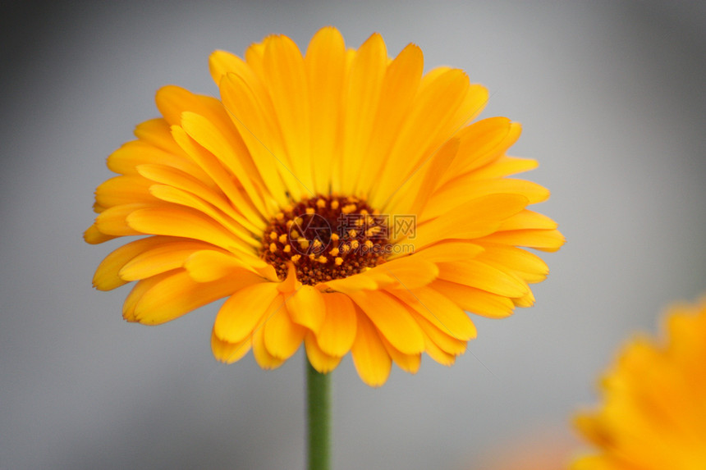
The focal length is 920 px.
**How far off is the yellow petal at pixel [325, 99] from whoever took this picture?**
132 millimetres

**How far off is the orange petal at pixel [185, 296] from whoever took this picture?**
108 millimetres

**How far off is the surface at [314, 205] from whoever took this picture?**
148 millimetres

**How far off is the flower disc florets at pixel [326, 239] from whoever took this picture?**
141 millimetres

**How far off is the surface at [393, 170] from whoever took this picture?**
139 millimetres

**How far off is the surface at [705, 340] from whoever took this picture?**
87 millimetres

